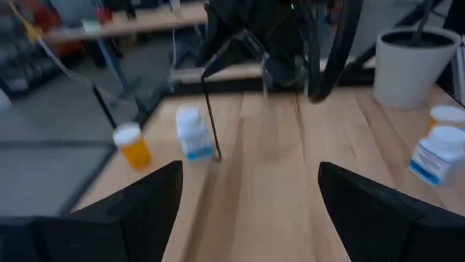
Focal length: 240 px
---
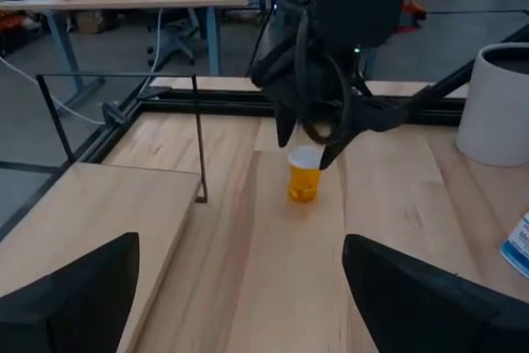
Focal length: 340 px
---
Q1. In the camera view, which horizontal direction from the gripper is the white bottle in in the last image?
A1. Right

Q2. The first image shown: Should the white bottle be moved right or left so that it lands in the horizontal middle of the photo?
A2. Left

